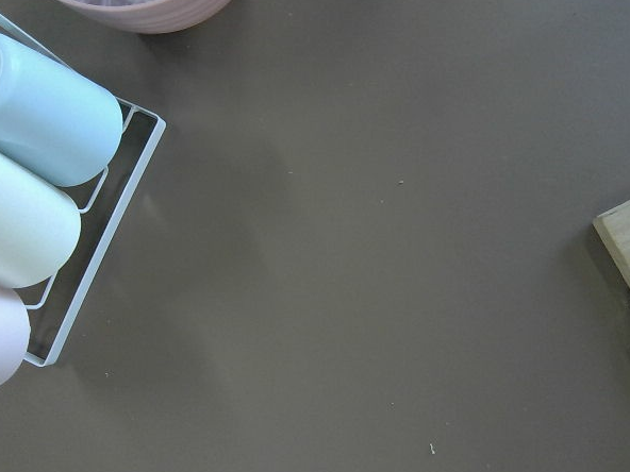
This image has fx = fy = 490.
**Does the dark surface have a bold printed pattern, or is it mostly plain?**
Mostly plain, with a few specks

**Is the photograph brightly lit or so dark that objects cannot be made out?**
Lit well enough to see objects

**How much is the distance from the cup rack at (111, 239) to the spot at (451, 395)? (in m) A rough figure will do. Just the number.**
0.30

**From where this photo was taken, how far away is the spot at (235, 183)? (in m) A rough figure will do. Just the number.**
0.41

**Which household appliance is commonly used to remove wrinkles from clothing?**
An iron

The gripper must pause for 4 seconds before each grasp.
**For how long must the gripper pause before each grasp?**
4 seconds

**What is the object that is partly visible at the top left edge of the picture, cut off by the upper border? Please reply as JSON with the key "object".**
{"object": "pink bowl"}

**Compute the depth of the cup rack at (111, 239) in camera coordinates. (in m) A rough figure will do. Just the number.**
0.41

